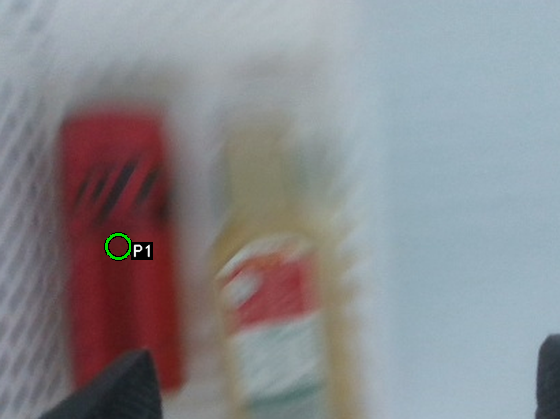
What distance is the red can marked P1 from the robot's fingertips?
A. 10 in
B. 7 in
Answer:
B. 7 in
